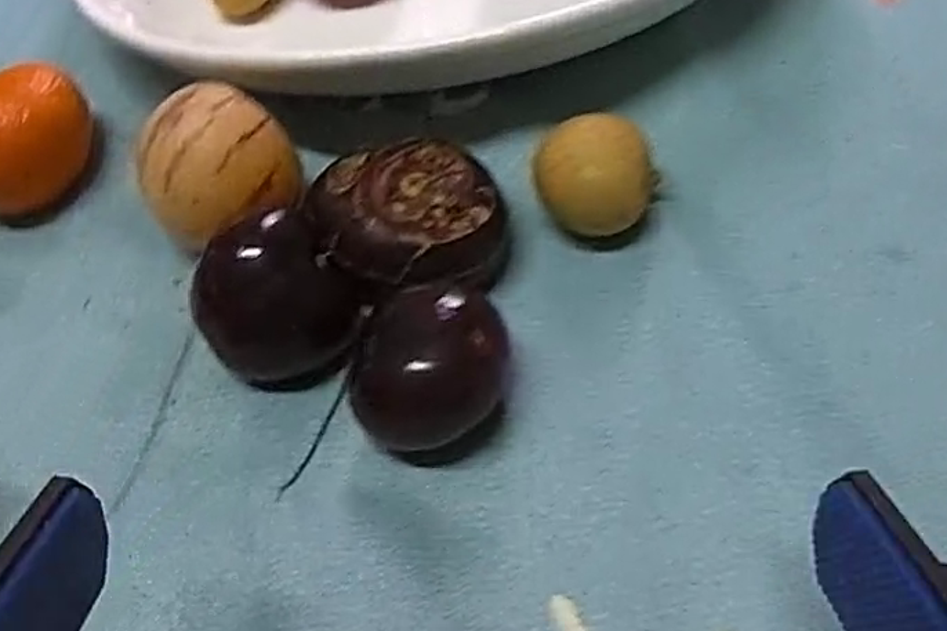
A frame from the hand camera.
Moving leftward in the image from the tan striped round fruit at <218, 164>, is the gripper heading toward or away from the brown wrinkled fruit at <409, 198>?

Away from.

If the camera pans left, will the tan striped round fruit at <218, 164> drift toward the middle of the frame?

Yes.

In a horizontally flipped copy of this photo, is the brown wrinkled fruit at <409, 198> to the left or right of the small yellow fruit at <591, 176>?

Right.

